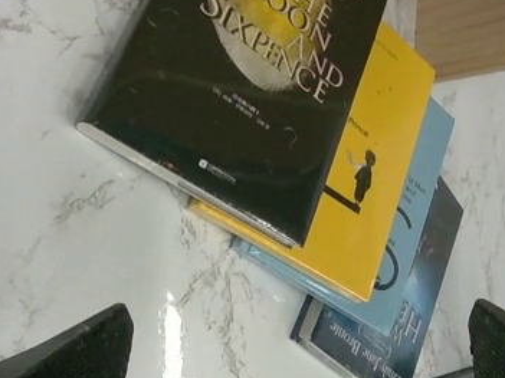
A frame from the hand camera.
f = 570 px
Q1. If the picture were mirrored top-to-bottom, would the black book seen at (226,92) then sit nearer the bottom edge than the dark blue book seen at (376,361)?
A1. Yes.

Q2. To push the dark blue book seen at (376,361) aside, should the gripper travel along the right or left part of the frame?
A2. Right.

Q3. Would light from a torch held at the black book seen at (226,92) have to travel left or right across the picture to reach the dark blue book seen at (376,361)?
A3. Right.

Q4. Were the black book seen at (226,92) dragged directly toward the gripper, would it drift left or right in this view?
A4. Right.

